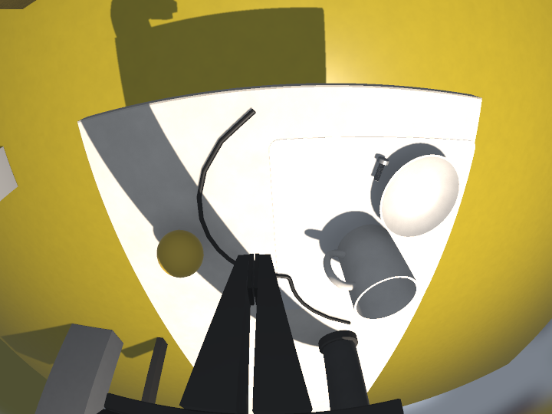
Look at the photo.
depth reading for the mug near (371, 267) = 0.311 meters
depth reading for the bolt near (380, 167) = 0.318 meters
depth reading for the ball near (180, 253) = 0.321 meters
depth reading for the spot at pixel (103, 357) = 1.436 meters
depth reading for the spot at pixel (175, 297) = 0.452 meters
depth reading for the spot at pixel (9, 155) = 0.881 meters
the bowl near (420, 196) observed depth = 0.351 meters
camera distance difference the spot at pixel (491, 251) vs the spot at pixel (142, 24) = 0.663 meters
